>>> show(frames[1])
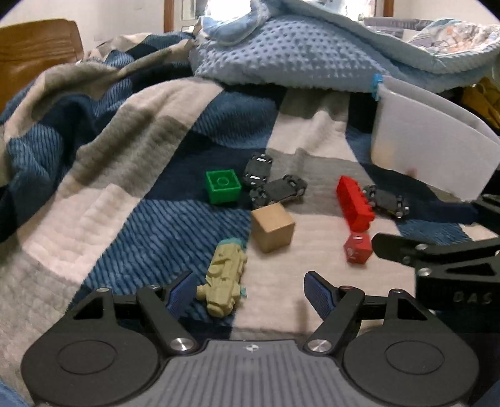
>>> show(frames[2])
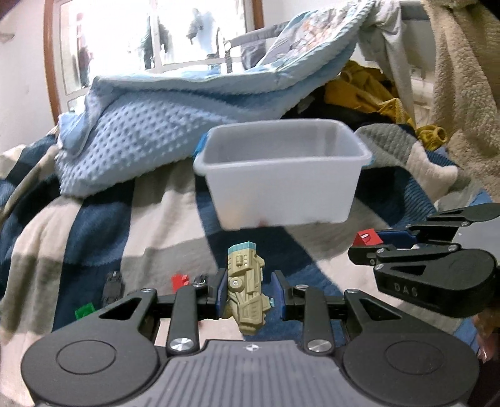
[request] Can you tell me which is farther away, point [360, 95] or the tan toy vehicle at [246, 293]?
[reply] point [360, 95]
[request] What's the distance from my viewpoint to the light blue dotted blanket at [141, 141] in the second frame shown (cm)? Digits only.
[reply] 42.1
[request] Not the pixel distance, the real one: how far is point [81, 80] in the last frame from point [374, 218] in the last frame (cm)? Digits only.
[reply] 310.9
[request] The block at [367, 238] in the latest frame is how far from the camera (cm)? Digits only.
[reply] 20.2
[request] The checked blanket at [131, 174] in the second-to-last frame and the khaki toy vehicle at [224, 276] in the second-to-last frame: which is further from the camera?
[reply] checked blanket
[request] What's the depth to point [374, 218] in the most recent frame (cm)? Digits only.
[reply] 39.5
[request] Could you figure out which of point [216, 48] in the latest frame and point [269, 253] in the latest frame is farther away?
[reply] point [216, 48] in the latest frame
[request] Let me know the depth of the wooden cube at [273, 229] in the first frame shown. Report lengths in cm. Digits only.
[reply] 19.4
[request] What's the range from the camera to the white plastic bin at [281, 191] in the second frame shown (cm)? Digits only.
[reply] 35.9
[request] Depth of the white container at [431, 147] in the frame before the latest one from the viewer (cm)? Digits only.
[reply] 27.8
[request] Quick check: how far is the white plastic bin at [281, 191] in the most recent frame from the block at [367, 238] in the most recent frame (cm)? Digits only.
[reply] 18.0
